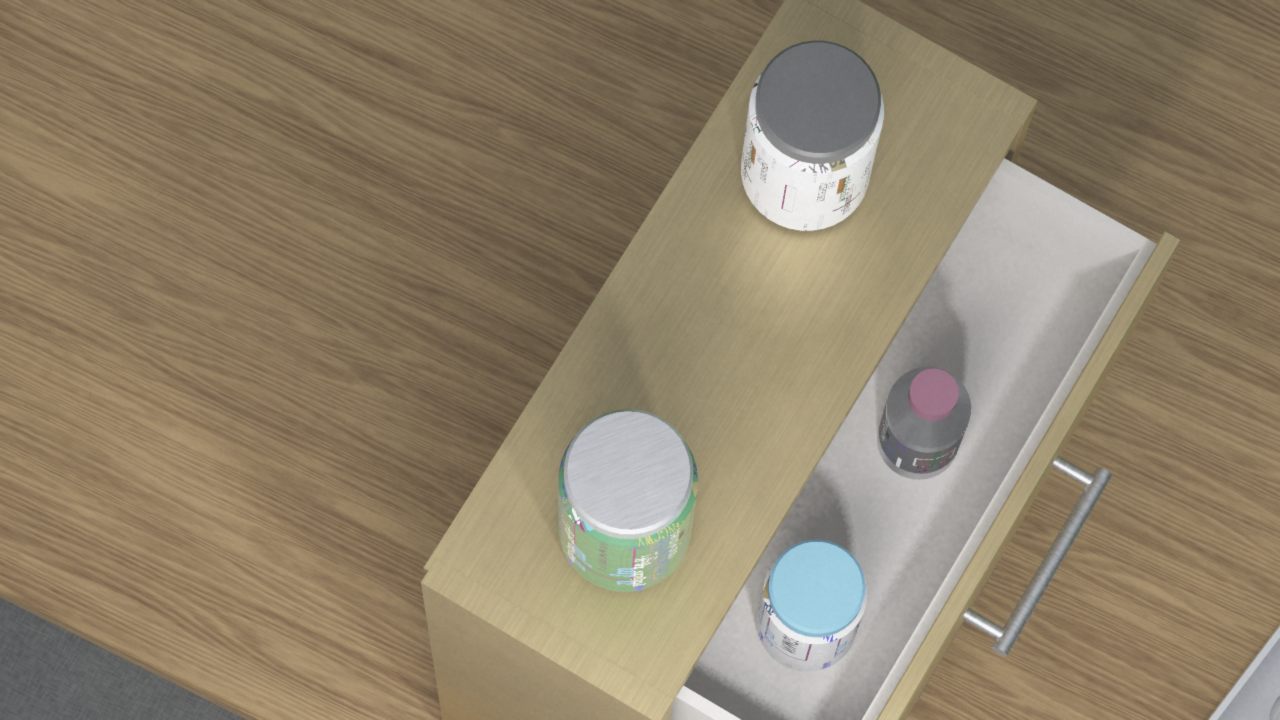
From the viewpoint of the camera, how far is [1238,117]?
275.8cm

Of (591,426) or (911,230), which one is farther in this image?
(911,230)

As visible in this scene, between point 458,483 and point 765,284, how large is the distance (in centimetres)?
49.1

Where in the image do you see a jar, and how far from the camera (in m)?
(811, 135), 2.131 m

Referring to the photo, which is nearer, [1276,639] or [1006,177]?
[1006,177]

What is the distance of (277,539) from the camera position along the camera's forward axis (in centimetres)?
264.8

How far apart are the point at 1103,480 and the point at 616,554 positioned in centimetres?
36.1

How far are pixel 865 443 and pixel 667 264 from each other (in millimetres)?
206

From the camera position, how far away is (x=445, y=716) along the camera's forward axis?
100.41 inches

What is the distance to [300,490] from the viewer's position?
104.68 inches

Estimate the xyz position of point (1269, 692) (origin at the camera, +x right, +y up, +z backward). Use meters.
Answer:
(0.450, -0.238, -2.627)

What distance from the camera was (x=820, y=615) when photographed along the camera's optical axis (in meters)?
2.22

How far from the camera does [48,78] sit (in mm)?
2748

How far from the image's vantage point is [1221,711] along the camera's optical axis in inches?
100.34

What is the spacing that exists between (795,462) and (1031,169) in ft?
1.99

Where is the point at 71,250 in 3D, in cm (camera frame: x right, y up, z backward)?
(-41.9, 8.1, -270.9)

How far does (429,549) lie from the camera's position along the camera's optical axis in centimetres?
264.8

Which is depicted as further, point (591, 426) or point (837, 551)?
point (837, 551)
